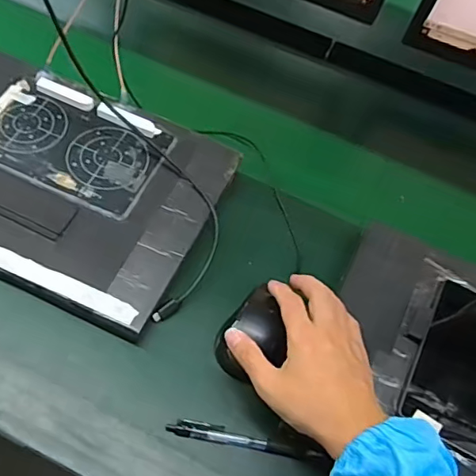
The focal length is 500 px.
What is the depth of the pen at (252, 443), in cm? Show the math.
Opposite edges: (166, 424), (324, 456)
Actual span across the line of sight ≈ 14.6 cm
Span in pixels = sqrt((324 - 166)^2 + (456 - 424)^2) = 161 px
Depth = focal length * actual span / span in pixels = 500 * 14.6 / 161 = 45.3 cm
